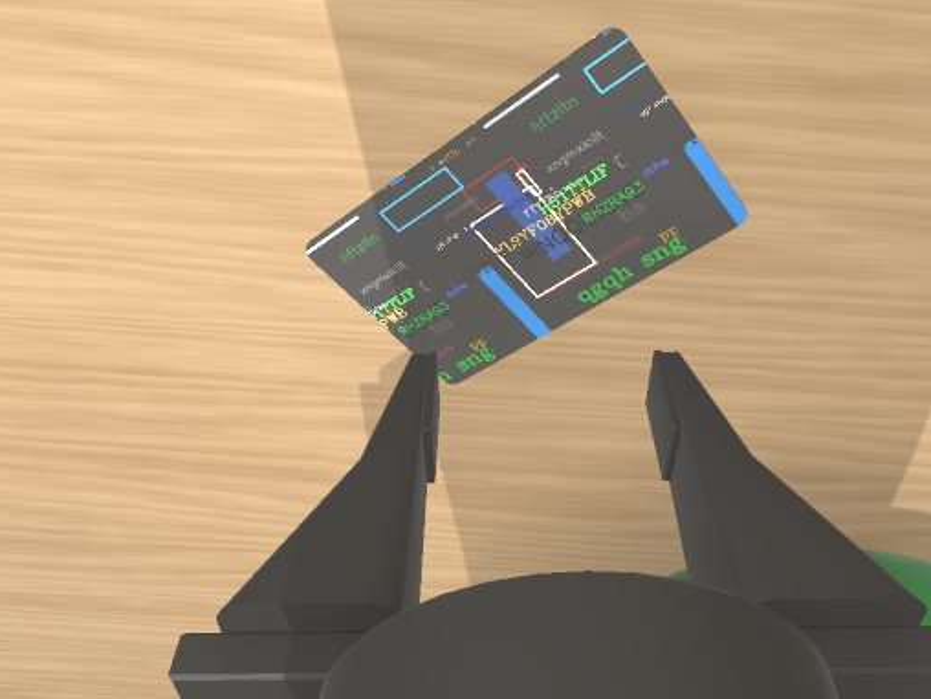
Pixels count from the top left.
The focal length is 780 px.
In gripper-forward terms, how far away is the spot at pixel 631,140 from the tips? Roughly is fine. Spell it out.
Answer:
four centimetres
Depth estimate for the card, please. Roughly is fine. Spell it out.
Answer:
seventeen centimetres
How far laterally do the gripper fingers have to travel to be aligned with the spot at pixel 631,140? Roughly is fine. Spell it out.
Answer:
right: two centimetres
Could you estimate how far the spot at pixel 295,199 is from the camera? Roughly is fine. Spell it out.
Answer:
seventeen centimetres
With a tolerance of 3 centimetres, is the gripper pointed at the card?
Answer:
yes
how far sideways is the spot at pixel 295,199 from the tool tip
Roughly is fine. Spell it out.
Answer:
left: five centimetres
